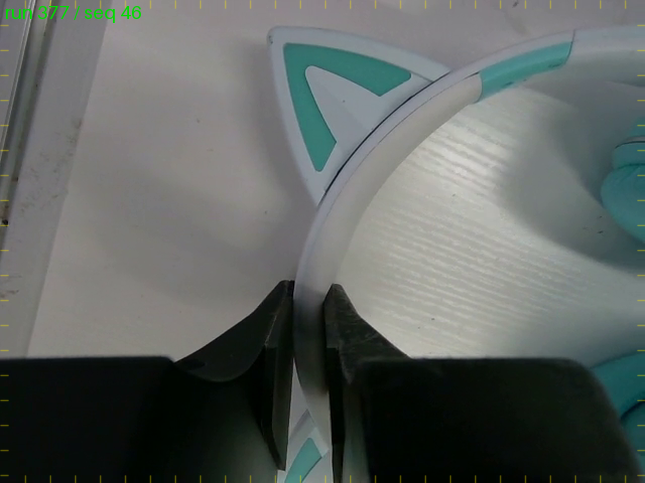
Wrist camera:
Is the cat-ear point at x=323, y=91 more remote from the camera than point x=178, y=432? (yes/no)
yes

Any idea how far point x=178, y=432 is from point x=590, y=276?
0.16 m

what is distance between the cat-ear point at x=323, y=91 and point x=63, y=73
0.10 m

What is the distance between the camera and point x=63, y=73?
0.14 m

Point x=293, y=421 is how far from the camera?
0.16 m

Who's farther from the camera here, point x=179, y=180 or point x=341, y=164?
point x=179, y=180

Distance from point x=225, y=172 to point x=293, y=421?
0.10 m

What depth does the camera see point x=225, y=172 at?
0.14 m

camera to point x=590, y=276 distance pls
0.15 m

